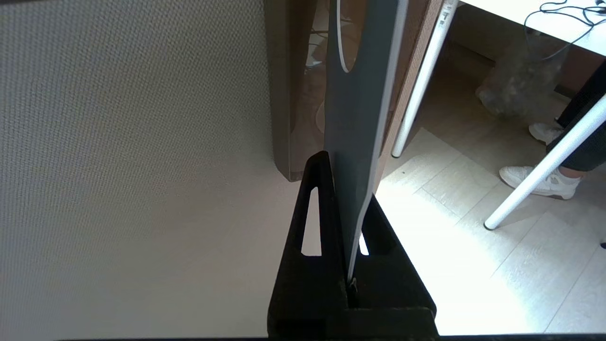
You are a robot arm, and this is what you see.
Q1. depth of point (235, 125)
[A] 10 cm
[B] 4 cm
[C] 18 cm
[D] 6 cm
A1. C

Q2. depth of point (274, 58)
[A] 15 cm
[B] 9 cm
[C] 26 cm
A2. A

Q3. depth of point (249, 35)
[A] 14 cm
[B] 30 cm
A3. A

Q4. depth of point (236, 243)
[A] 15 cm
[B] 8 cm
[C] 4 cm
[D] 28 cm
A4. D

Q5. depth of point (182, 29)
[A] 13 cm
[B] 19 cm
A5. A

